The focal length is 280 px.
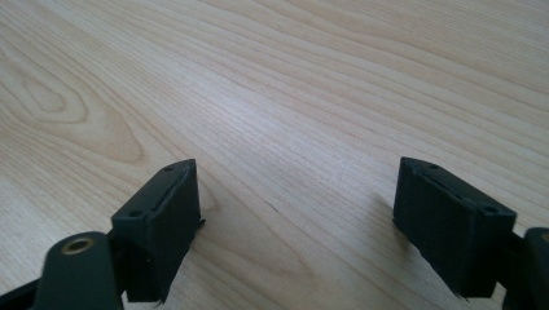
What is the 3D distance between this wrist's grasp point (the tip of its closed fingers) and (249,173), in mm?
19

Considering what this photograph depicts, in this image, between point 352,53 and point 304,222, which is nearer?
point 304,222

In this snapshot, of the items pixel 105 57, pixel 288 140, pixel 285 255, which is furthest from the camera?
pixel 105 57

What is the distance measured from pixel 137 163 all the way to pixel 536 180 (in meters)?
0.165

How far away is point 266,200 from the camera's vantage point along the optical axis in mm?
111

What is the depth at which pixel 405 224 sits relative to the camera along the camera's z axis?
3.66 inches

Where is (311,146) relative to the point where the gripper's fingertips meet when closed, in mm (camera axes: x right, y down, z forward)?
(7, -10, 10)

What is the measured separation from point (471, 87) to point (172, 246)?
6.00 inches

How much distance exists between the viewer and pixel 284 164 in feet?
0.387

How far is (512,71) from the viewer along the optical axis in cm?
14.4

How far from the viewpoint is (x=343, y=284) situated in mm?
97

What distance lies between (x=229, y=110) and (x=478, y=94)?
121 millimetres

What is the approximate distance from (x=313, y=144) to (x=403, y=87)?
57 millimetres

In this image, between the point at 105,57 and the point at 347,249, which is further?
the point at 105,57

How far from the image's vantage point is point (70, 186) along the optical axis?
11.2 centimetres

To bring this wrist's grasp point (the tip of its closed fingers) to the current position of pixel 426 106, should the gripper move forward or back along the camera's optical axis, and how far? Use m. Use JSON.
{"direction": "forward", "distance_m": 0.020}

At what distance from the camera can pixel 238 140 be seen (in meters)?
0.123

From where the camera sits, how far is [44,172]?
115mm

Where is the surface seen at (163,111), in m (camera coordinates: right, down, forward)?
(-0.051, -0.020, 0.130)

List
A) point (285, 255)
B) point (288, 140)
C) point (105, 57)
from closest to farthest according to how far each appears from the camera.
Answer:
point (285, 255), point (288, 140), point (105, 57)

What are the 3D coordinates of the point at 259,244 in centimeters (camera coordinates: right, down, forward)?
(-0.5, 3.3, 10.3)

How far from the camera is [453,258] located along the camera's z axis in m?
0.067

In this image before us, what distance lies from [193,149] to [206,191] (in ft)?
0.069

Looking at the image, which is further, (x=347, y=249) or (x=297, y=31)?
(x=297, y=31)

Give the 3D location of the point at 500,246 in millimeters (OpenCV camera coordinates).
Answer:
(50, 20, 62)

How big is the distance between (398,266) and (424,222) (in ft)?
0.104

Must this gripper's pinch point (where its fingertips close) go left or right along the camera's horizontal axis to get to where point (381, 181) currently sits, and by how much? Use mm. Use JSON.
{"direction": "right", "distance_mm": 35}
